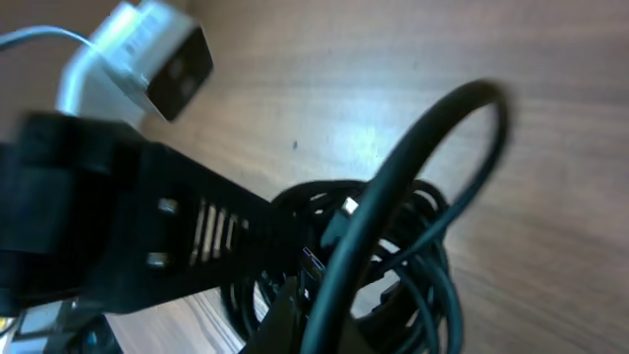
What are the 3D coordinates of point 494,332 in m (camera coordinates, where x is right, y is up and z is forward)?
(0.140, -0.120, 0.241)

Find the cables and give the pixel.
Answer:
(394, 262)

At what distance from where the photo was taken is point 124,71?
132mm

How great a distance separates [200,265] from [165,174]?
0.039m

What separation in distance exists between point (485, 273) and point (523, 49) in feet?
0.636

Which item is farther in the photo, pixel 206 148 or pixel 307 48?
pixel 206 148

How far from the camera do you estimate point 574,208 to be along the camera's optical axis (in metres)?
0.228

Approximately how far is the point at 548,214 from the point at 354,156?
0.609ft

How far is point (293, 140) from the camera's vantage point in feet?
1.400

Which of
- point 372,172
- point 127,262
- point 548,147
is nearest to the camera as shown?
point 127,262

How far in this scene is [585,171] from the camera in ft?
0.751

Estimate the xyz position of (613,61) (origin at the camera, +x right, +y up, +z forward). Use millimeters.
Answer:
(222, 85, 233)

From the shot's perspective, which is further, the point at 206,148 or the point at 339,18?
the point at 206,148

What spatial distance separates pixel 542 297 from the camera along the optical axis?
228 mm

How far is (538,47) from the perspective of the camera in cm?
26.6

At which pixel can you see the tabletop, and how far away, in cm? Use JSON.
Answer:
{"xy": [324, 59], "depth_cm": 42.5}

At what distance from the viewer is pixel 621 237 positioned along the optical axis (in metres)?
0.210

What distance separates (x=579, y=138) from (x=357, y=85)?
8.66 inches

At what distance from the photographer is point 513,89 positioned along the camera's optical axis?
0.271m
